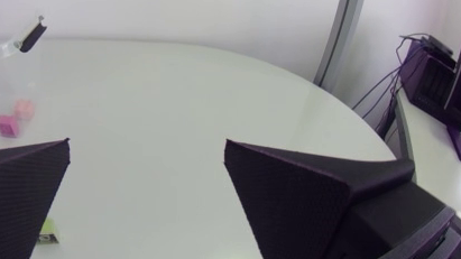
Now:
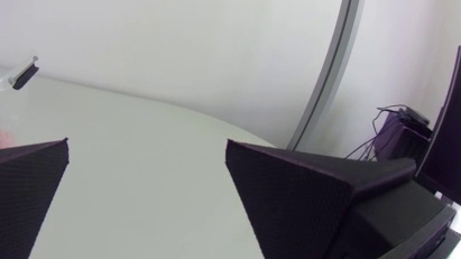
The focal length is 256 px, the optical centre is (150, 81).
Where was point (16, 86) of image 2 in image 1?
[24, 49]
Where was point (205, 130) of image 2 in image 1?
[230, 67]
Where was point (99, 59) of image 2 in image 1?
[110, 10]
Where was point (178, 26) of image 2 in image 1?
out of view
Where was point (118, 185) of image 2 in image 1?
[147, 134]
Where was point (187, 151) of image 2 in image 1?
[214, 90]
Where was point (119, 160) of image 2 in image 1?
[145, 109]
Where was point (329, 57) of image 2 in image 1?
out of view
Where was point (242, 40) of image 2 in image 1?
out of view
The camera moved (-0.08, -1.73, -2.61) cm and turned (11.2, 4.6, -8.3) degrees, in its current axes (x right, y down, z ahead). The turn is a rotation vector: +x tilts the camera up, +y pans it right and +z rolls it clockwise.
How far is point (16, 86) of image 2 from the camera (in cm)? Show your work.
Match in image 1: (24, 49)
Lens distortion: too large to triangulate
Depth by eye ≈ 33.9 cm
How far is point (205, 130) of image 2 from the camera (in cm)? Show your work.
Match in image 1: (230, 67)
Lens distortion: small
With the camera's turn undone = (230, 67) rotated by (-11.2, -4.6, 8.3) degrees = (206, 127)
Shift in y = 127 - 130 = -3 px, too small to triangulate
Depth by eye ≈ 70.2 cm
